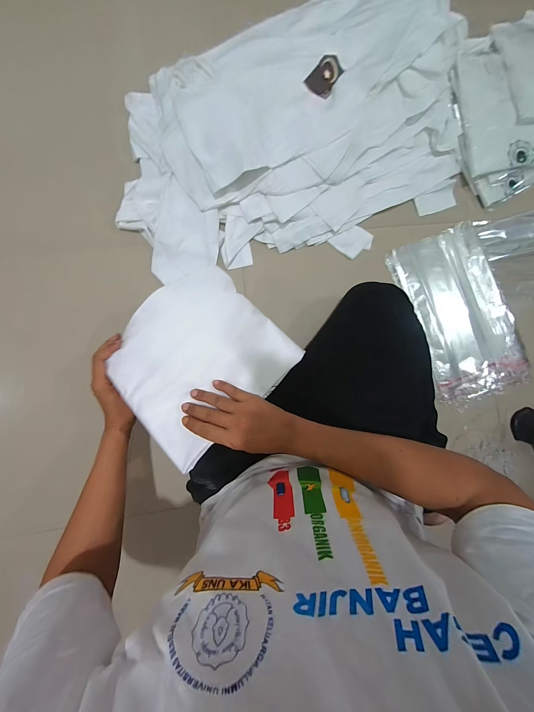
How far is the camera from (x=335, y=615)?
202 millimetres

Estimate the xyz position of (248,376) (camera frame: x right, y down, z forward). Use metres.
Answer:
(-0.030, 0.034, 0.446)

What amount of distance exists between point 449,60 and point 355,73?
219 mm

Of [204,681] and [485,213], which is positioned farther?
[485,213]

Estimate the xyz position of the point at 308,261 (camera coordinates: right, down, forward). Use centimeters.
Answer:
(10.0, -23.1, 64.6)

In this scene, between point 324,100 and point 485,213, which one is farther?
point 485,213

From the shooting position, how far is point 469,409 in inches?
26.02

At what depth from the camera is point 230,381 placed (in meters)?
0.441

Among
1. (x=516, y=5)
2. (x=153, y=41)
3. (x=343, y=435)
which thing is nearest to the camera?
(x=343, y=435)

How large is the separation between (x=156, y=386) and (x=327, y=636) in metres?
0.357

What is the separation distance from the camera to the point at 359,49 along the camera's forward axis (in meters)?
0.567

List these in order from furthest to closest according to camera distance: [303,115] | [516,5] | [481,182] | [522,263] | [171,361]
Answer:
[516,5] > [522,263] > [481,182] > [303,115] > [171,361]

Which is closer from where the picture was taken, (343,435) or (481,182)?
(343,435)

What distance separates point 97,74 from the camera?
952 millimetres

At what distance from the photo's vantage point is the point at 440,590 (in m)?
0.215

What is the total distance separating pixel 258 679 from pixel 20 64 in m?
1.523

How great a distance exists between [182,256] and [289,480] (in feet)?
1.667

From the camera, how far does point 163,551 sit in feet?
1.823

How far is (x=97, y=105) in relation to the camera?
3.283 feet

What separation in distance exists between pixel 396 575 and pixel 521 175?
0.917 m

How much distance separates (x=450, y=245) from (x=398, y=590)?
72.5 centimetres

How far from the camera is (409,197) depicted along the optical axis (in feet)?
2.137

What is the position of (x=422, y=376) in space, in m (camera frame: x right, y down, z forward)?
(0.311, 0.041, 0.529)
